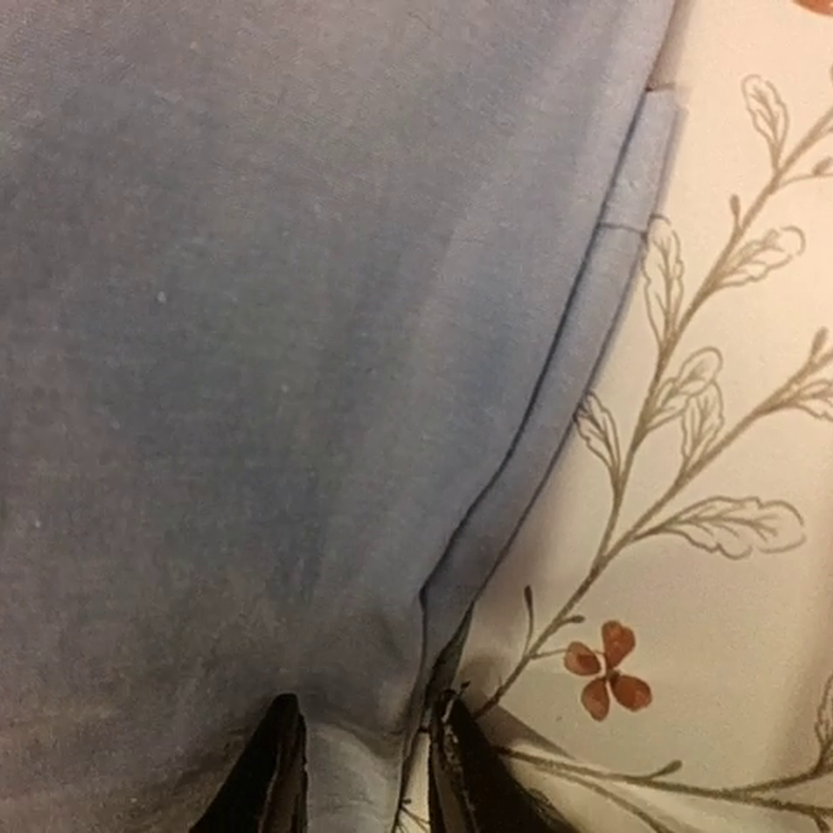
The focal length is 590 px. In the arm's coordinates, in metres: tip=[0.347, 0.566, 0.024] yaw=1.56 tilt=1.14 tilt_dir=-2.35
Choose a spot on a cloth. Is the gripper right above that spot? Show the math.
Cloth: pixel (207, 311)
Spot straight below the gripper: (366, 715)
Offset right in the image ~ 0.032 m, after correcting for the viewing angle (in raw pixels, the point is left of the landing spot)
Offset up in the image ~ 0.053 m
Image right, in the arm's axes = (cos(yaw), sin(yaw)) = (cos(1.56), sin(1.56)) = (0.011, 1.000)
Image up, in the arm's axes = (-sin(yaw), cos(yaw)) = (-1.000, 0.011)
Move = offset right * image right + offset up * image up = 0.032 * (0.011, 1.000) + 0.053 * (-1.000, 0.011) = (-0.053, 0.033) m
Goal = tip + move = (0.347, 0.566) + (-0.053, 0.033) = (0.294, 0.599) m
Distance to move = sqrt((-0.053)**2 + 0.033**2) = 0.062 m
Lined up (within 0.02 m)? 0.062 >= 0.02, so no
